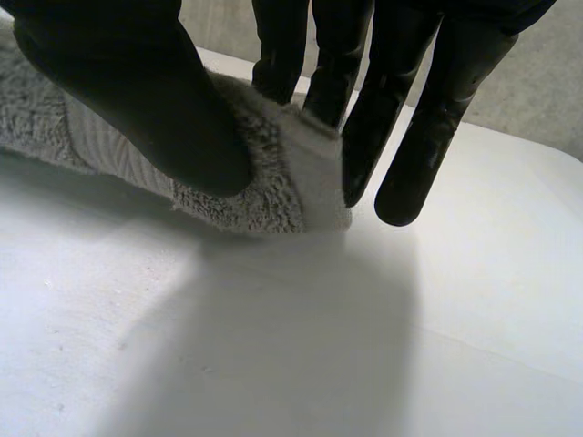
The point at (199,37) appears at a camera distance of 26.0 in.
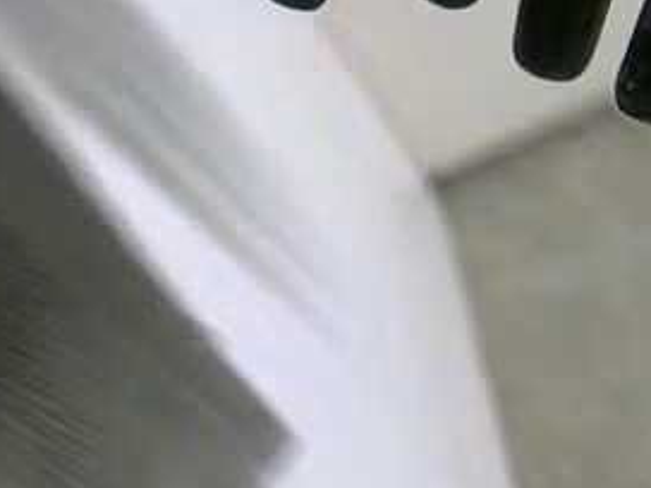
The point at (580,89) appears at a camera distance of 32.8 in.
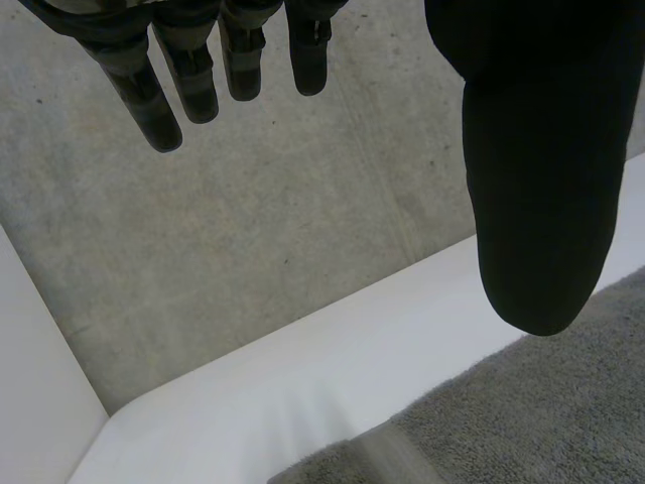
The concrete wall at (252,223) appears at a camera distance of 25.7 in.
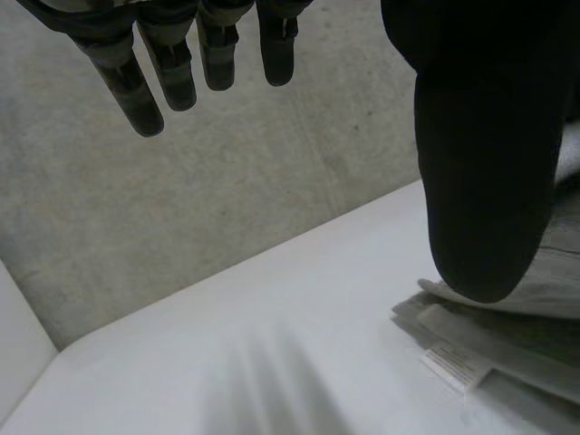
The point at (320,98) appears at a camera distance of 27.1 in.
